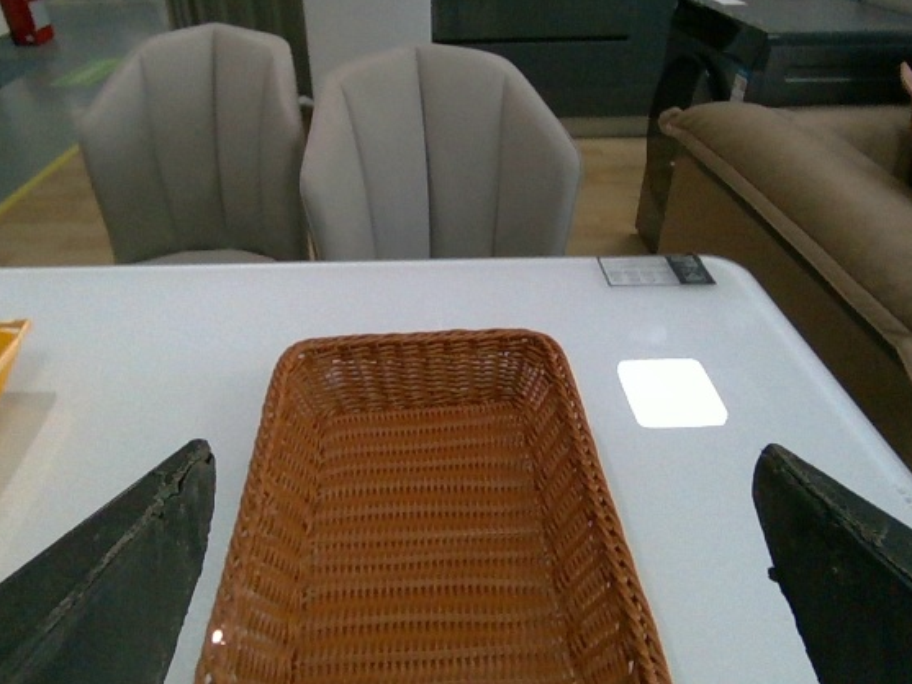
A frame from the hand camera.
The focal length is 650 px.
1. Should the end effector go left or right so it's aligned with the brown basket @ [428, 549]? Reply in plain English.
Left, as far as I can tell.
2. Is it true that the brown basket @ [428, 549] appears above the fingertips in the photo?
No.
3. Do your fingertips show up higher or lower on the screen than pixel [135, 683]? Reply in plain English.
In the image, the fingertips appear higher than pixel [135, 683].
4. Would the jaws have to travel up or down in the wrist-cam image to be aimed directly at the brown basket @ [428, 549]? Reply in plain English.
In the picture, down.
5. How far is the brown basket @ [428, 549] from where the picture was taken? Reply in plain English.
Depth: 46.3 centimeters.
